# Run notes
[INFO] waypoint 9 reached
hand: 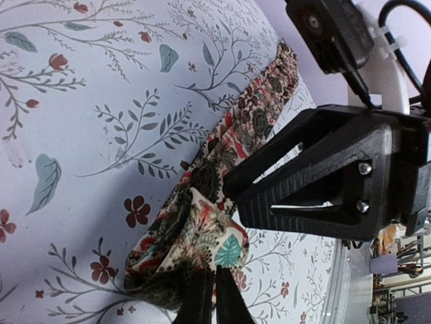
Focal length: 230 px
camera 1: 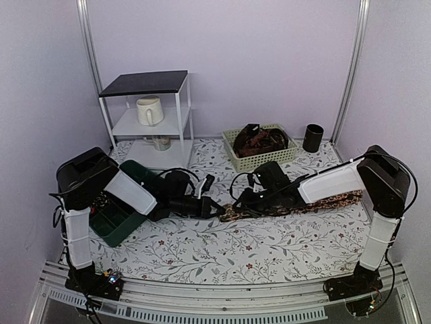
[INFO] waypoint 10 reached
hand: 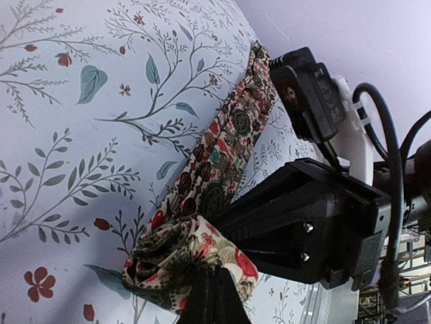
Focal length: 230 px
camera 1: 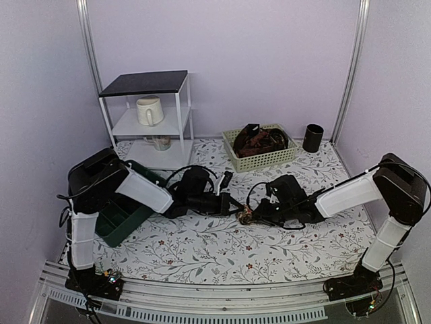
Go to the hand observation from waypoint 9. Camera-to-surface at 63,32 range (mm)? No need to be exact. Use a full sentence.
In camera coordinates, the surface at 63,32 has a depth of 103 mm.
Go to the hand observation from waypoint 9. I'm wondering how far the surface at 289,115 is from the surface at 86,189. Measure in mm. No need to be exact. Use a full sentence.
The estimated distance from the surface at 289,115 to the surface at 86,189 is 319 mm.
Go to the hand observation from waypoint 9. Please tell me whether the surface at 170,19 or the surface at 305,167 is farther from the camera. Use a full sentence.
Comparing how far the surface at 170,19 and the surface at 305,167 are from the camera, the farther is the surface at 170,19.
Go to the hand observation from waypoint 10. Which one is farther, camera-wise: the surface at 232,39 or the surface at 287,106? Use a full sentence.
Between the surface at 287,106 and the surface at 232,39, the one that lies farther from the camera is the surface at 232,39.
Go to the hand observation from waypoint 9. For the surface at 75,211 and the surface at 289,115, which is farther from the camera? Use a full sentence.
Between the surface at 75,211 and the surface at 289,115, the object deeper in the scene is the surface at 289,115.
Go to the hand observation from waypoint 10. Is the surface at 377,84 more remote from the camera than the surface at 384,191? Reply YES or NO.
YES
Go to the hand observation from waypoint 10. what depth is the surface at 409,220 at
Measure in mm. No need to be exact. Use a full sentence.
In camera coordinates, the surface at 409,220 has a depth of 135 mm.
